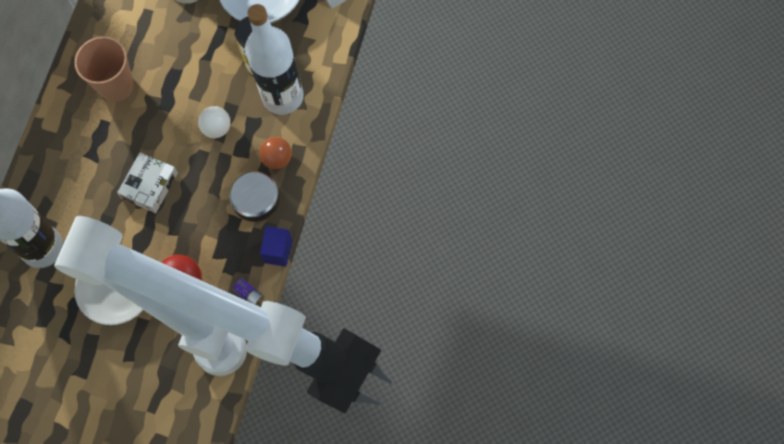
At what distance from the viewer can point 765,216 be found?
295.2 cm

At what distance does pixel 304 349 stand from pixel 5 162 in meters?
1.234

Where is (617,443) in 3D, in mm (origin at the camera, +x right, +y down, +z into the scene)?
(541, 532, 2779)

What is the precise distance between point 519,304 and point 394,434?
1.475ft

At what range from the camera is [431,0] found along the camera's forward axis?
126.28 inches

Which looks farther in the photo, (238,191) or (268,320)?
(238,191)

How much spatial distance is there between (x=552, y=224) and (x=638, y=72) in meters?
0.495

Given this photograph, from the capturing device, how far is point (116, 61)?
2107 mm

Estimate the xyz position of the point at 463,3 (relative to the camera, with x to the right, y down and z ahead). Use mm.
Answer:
(198, -605, 3200)

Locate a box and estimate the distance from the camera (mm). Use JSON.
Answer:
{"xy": [147, 182], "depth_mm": 2029}

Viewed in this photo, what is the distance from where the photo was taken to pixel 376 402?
1.794 m

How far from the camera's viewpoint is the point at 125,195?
202.3 cm

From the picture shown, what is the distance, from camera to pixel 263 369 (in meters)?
2.880

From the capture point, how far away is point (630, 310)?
2887 millimetres

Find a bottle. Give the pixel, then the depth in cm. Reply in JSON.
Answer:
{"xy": [273, 64], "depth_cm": 191.5}

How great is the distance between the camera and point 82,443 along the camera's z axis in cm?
191.0

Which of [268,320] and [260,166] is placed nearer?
[268,320]

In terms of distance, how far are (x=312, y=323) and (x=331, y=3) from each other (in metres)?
1.019

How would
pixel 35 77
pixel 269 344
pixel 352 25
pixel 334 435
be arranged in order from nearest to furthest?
pixel 269 344 < pixel 352 25 < pixel 35 77 < pixel 334 435
